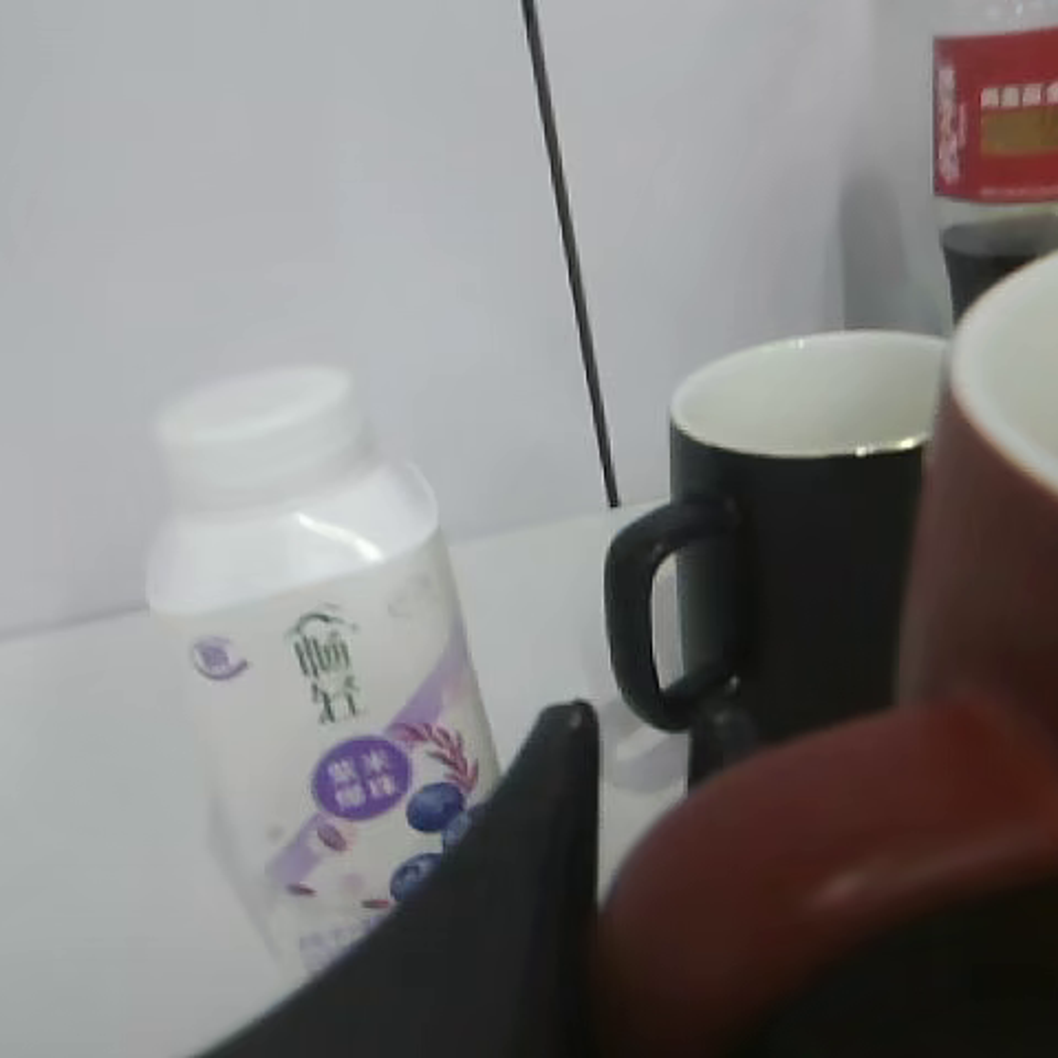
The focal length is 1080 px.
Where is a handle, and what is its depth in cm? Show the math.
Pixel: (865, 827)
Edges: (596, 978), (1049, 749)
Size in the image = √((1049 - 596)² + (978 - 749)²) = 508 px
Actual size ≈ 3.6 cm
Depth = focal length × actual size / size in the image = 1080 × 3.6 / 508 = 7.7 cm
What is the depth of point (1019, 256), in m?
0.31
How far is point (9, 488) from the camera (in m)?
0.38
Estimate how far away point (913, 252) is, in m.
0.41
